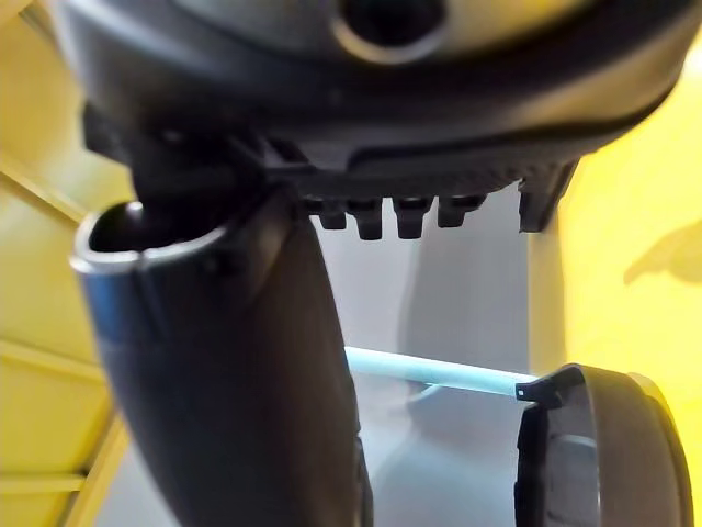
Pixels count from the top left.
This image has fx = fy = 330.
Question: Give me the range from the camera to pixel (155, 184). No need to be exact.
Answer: around 6 cm

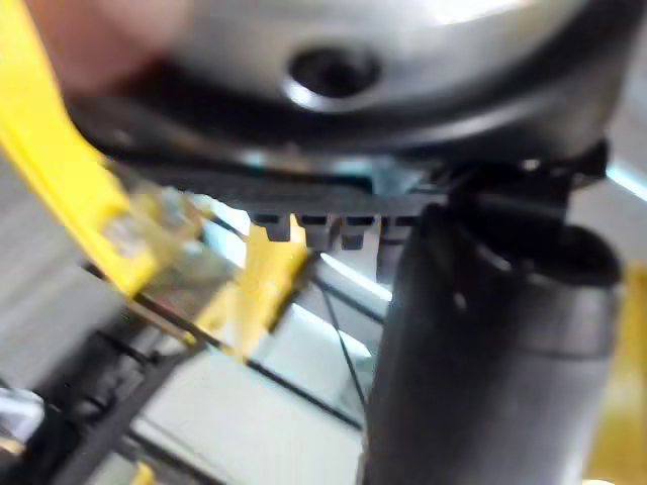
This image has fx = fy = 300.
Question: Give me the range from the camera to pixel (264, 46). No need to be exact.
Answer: around 4 cm

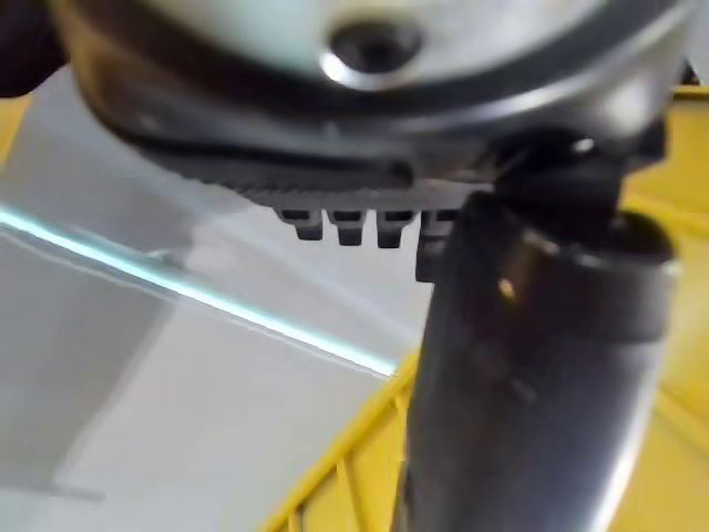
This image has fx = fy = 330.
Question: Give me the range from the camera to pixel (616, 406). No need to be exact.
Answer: around 4 cm

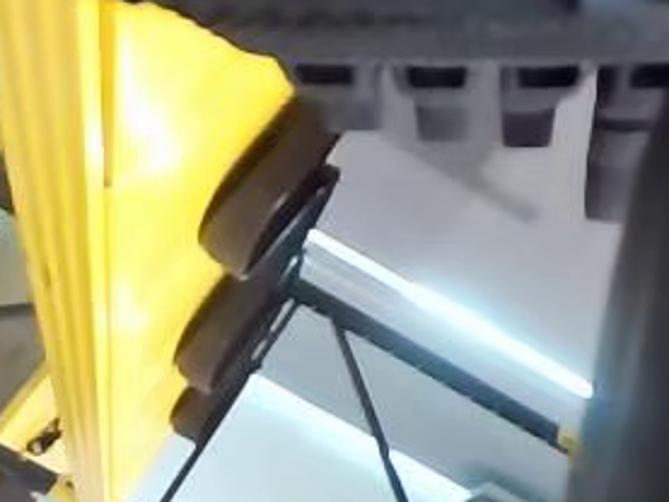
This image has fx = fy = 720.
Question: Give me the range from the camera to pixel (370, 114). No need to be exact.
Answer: around 11 cm

